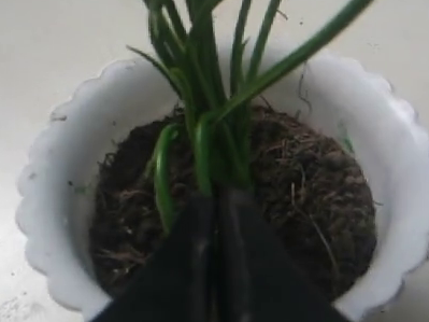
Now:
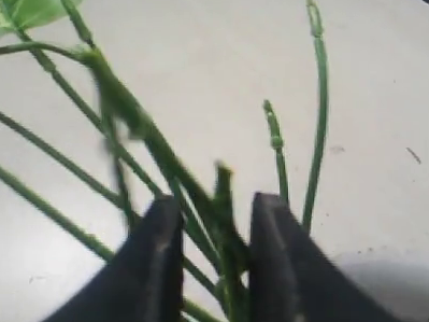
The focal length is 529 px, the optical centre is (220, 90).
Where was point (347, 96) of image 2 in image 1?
out of view
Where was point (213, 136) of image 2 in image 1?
[86, 3]
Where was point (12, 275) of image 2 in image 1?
out of view
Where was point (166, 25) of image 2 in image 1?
out of view
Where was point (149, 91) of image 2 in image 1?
out of view
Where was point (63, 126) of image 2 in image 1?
out of view
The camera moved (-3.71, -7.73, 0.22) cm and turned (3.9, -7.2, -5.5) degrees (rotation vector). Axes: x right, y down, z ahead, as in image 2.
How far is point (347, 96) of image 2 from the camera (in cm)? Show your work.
Match in image 1: out of view, so can't triangulate
Depth by eye ≈ 42.4 cm
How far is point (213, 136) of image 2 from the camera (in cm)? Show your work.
Match in image 1: (86, 3)
Lens distortion: small
With the camera's turn undone = (86, 3) rotated by (-3.9, 7.2, 5.5) degrees = (163, 32)
Shift in y = 32 - 136 = -104 px
Pixels from centre = 32 - 90 = -58 px
Depth = (focal length × move down - pixels from centre × move ahead) / shift = (529 × (-7.73) - (-58) × 0.22) / (-104) = (-4089.17 - (-12.76)) / (-104) = -4076.41 / (-104) = 39.2 cm
